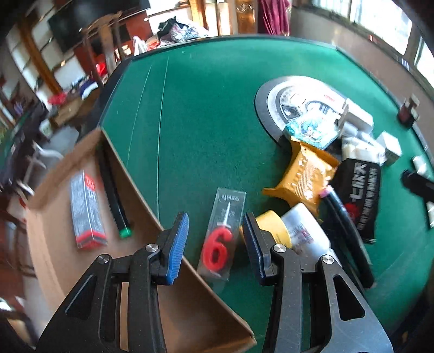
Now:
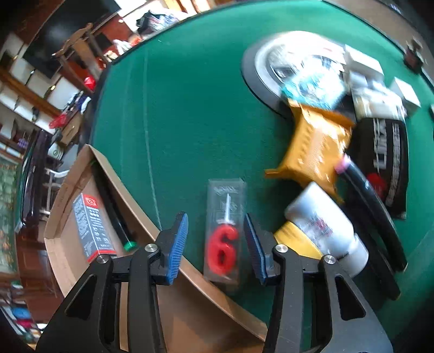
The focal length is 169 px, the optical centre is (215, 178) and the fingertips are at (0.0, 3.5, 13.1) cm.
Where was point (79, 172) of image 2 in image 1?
[82, 151]
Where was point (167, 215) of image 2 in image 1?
[167, 210]
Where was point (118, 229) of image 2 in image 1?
[117, 215]
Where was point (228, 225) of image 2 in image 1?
[225, 228]
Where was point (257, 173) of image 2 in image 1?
[254, 189]
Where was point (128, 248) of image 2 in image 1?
[124, 236]
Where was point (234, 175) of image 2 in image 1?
[233, 187]
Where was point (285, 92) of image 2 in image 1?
[289, 129]
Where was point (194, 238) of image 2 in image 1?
[191, 235]
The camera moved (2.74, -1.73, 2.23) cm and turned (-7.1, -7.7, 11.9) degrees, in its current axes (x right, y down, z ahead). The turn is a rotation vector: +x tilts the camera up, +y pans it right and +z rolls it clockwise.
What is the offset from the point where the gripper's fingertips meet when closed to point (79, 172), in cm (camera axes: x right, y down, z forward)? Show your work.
Match in image 1: (82, 151)
Lens distortion: too large to triangulate
Depth ≈ 19.8 cm
Right of the camera ≈ -21.0 cm
Down from the camera ≈ -0.8 cm
From the fingertips = (right, down, depth) - fingertips = (-21.0, -0.8, 19.8) - (0.0, 3.5, 13.1) = (-21.0, -4.3, 6.7) cm
If I closed now, would that point be between the fingertips? no
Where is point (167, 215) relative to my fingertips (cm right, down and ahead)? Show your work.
Match in image 1: (167, 210)
Lens distortion: small
With the camera's turn undone = (167, 210) rotated by (7.1, 7.7, -11.9) degrees = (196, 195)
Disparity in x = 196 - 167 = 29 px
Pixels from centre = 196 - 215 = -19 px
Depth = (focal length * move right - pixels from centre * move ahead) / disparity = (169 * 2.74 - (-19) * 2.23) / 29 = (463.06 - (-42.37)) / 29 = 505.43 / 29 = 17.4 cm
Right of the camera ≈ -5.2 cm
Down from the camera ≈ 4.0 cm
From the fingertips = (right, down, depth) - fingertips = (-5.2, 4.0, 17.4) - (0.0, 3.5, 13.1) = (-5.2, 0.5, 4.3) cm
If I closed now, would that point be between the fingertips? no
